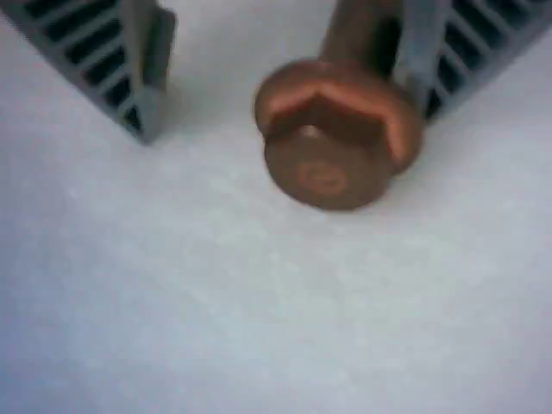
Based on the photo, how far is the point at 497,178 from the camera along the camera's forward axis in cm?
12.9

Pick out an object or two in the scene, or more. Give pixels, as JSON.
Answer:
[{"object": "copper bolt", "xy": [332, 143]}]

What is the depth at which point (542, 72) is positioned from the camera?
113mm

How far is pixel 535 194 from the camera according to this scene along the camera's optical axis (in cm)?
13.5

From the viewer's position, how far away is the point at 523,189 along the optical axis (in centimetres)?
13.3

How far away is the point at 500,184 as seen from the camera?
130 millimetres

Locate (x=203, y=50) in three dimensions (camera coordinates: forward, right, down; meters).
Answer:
(0.098, -0.016, -0.038)

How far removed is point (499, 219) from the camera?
0.453 feet

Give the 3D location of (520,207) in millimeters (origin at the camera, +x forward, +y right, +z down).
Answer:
(136, 88, 2)

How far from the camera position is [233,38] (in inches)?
3.84

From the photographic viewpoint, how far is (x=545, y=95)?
0.384 ft
